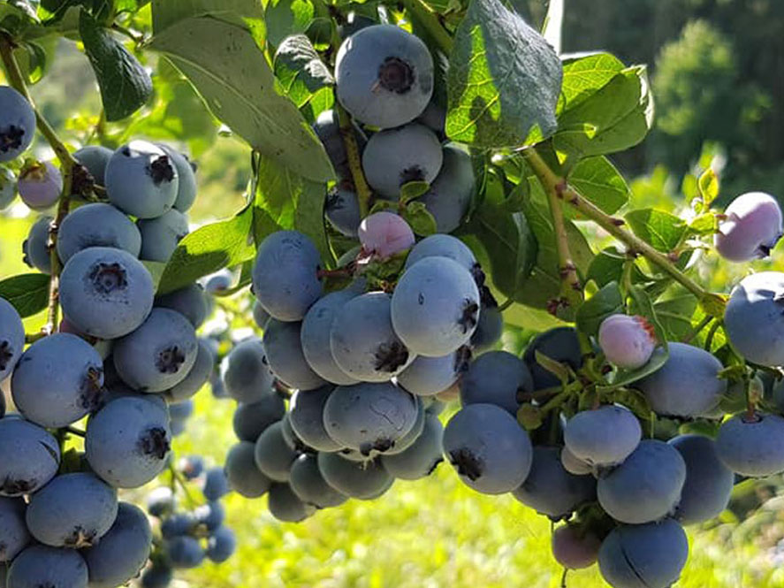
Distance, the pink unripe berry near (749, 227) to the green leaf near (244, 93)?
around 8.5 cm
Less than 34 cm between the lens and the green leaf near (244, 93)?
yep
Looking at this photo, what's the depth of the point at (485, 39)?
around 22.7 cm
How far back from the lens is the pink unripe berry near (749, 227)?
around 25.8 cm
